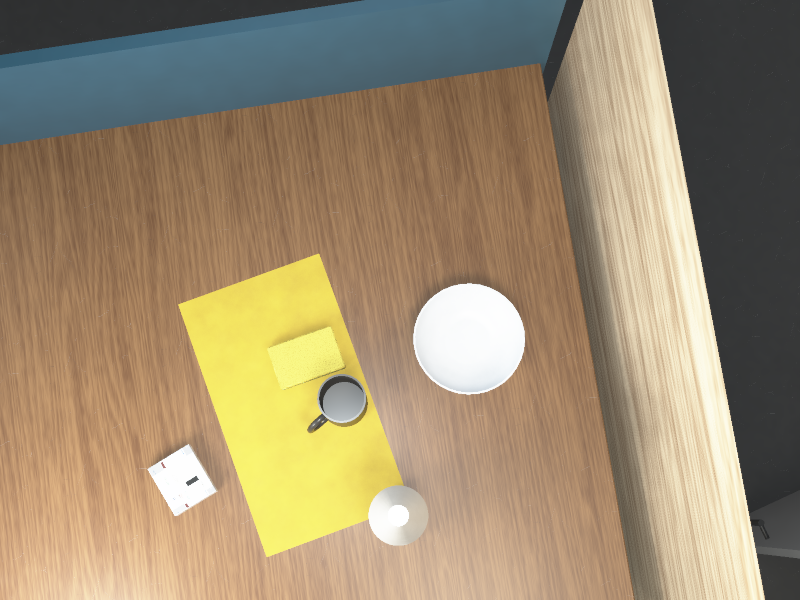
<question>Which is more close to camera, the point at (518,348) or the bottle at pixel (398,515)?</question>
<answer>the bottle at pixel (398,515)</answer>
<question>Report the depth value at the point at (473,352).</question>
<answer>2.40 m</answer>
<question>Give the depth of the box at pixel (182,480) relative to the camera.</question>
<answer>2.35 m</answer>
